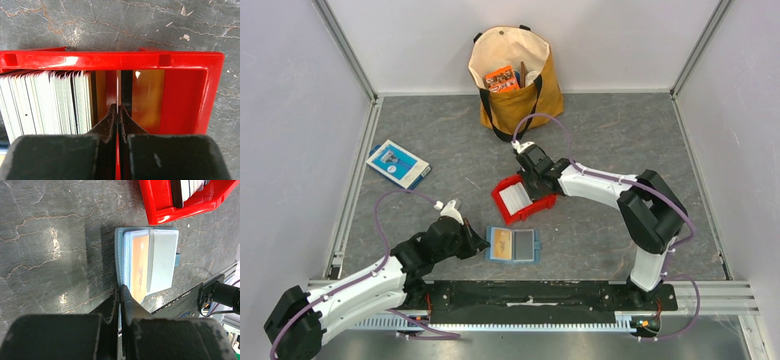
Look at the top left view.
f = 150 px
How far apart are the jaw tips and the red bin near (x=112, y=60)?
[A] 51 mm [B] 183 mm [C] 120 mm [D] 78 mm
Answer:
D
